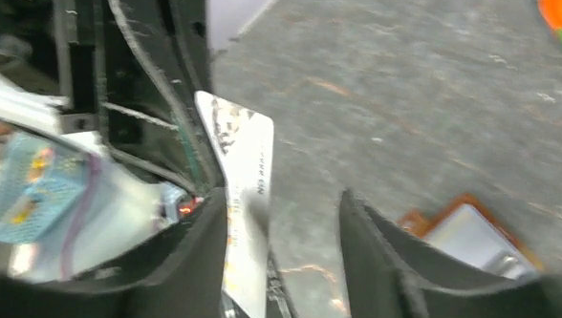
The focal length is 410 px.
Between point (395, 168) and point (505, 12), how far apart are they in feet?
0.596

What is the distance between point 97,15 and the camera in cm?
18.5

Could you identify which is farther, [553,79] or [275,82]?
[275,82]

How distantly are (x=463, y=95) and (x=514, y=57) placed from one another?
5.3 centimetres

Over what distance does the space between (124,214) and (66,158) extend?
0.808ft

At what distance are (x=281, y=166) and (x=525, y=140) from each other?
0.257 metres

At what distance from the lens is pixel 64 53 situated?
0.645ft

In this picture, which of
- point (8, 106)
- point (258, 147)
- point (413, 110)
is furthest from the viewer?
point (8, 106)

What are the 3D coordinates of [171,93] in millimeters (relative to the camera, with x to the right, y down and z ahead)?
(-46, -28, 174)

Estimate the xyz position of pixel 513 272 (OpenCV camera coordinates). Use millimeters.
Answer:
(163, 80, 287)

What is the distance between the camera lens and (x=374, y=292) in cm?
8.9

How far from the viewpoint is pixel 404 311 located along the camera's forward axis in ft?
0.217

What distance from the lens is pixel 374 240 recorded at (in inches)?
3.73

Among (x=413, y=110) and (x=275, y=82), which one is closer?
(x=413, y=110)

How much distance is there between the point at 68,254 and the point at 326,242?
21.59 inches

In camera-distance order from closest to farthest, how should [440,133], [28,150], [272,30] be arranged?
[440,133]
[272,30]
[28,150]

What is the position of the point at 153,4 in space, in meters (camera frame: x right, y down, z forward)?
(-0.057, -0.069, 0.182)

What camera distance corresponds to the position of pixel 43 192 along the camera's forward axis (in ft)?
2.588

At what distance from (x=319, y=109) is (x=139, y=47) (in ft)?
1.093

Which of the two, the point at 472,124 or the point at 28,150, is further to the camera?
the point at 28,150

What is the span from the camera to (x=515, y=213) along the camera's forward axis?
305mm

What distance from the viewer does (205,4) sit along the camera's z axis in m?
0.197

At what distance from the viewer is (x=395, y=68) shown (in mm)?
442
